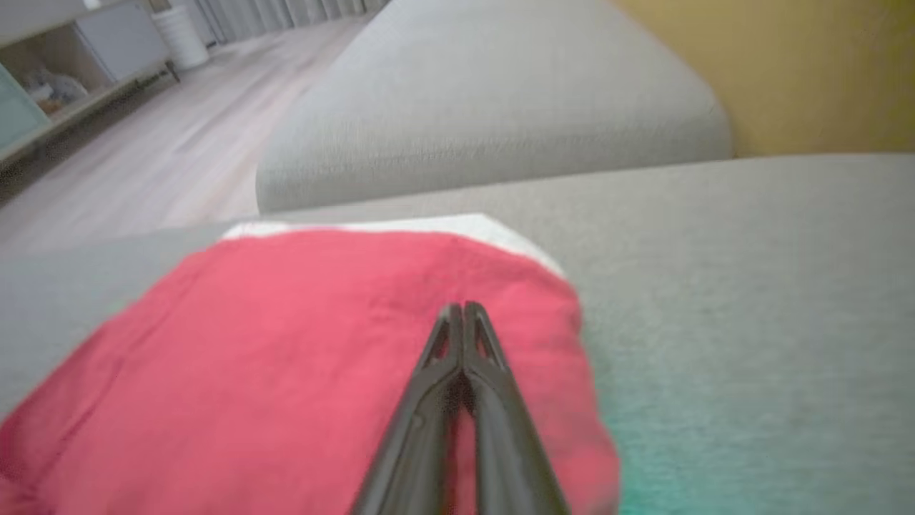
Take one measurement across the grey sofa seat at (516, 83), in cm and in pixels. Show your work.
Physical span ≈ 48.3 cm
Edge pixels: (289, 111), (684, 64)
Span in the image = √((684 - 289)² + (111 - 64)²) = 398 px
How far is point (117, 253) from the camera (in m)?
0.24
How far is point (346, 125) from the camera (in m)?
0.40
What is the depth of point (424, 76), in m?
0.43
